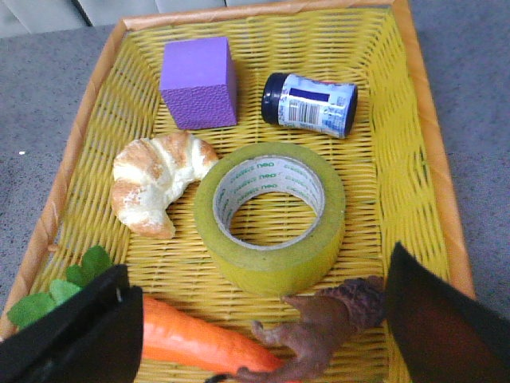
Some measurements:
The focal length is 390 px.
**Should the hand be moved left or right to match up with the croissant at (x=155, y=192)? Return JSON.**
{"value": "left"}

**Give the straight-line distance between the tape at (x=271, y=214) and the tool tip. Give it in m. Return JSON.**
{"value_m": 0.224}

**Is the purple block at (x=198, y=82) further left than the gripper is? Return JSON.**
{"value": true}

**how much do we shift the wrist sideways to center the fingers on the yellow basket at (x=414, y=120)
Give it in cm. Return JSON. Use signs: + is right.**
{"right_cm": 11.6}

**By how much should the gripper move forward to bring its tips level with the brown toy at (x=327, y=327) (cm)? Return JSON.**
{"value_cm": 9.8}

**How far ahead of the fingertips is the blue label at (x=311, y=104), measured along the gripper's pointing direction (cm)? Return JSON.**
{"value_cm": 23.6}

